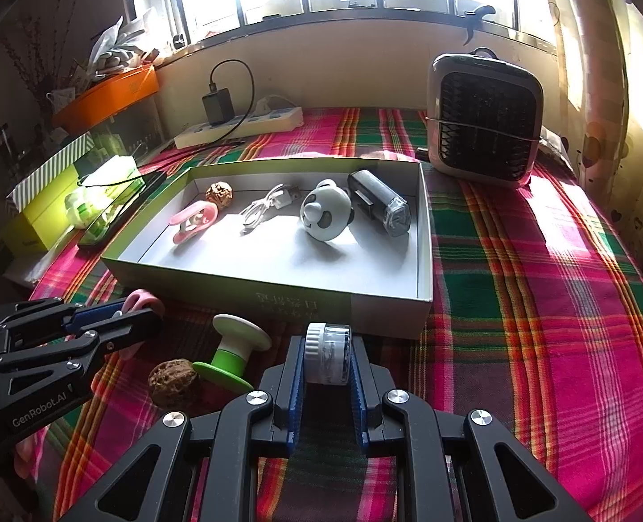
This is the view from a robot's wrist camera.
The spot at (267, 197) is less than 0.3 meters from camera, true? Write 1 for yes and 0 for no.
1
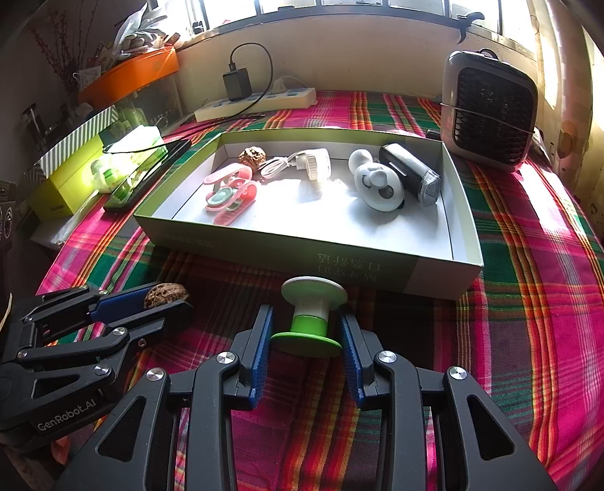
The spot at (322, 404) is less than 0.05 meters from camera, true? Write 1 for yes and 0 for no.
0
